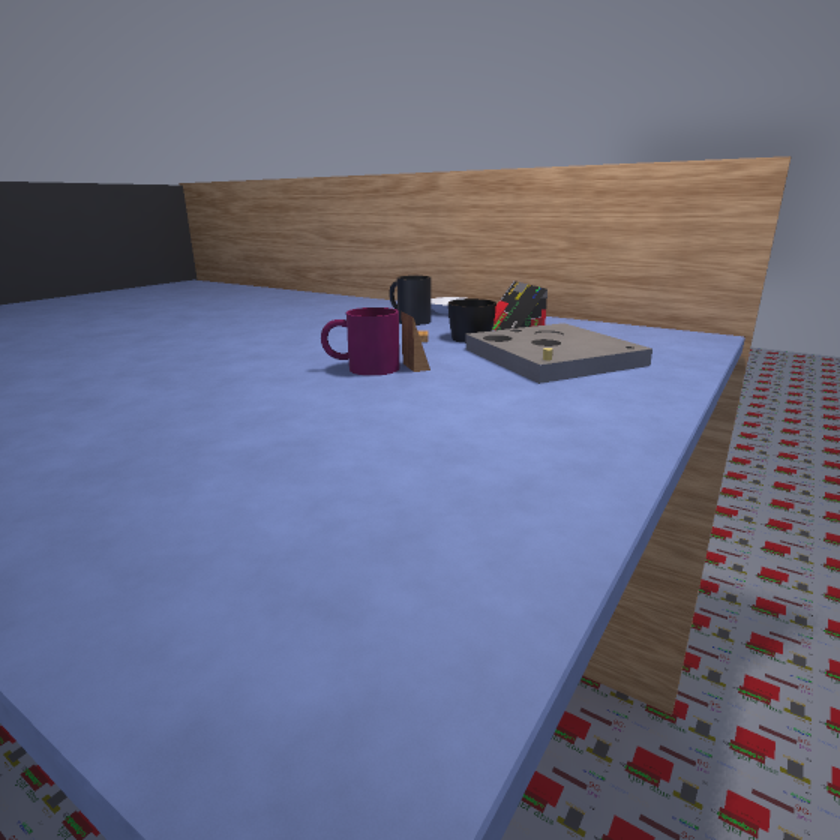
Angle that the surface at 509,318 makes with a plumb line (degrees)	39
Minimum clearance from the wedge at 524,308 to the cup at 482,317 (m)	0.035
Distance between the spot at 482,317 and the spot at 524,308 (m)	0.114
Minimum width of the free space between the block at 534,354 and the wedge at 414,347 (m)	0.096
